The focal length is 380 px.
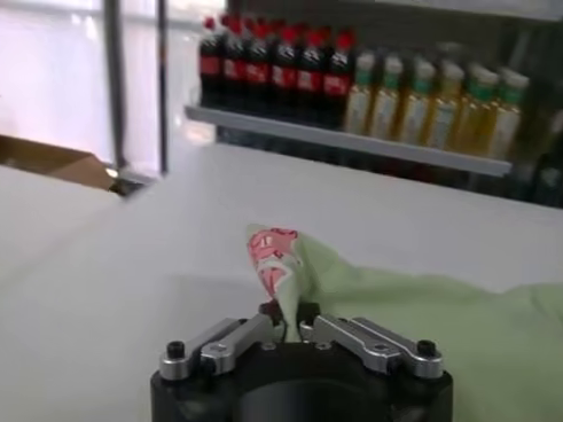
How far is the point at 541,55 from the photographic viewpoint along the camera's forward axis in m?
0.964

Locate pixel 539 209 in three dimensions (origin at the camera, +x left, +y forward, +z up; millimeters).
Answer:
(-362, 543, 2)

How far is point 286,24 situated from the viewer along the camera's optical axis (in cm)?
114.8

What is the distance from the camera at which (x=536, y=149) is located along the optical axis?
2.952 feet

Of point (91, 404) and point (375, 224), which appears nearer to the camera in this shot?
point (91, 404)

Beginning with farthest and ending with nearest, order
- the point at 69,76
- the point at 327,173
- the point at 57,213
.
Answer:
the point at 69,76 > the point at 327,173 > the point at 57,213

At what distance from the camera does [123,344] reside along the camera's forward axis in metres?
0.244

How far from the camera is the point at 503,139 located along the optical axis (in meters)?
0.961

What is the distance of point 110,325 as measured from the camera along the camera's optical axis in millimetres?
257

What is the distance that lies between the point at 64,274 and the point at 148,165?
1.765 meters

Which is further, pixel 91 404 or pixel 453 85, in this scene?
pixel 453 85

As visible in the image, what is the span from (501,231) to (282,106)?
718 mm

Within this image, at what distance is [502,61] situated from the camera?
1186mm

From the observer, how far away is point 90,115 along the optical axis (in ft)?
6.258

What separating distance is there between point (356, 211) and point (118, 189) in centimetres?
183.7

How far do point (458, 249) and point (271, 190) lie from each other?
0.225m

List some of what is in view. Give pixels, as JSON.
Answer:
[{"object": "shirt", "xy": [448, 331]}]

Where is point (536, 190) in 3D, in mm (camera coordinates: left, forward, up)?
(-608, 925, 47)
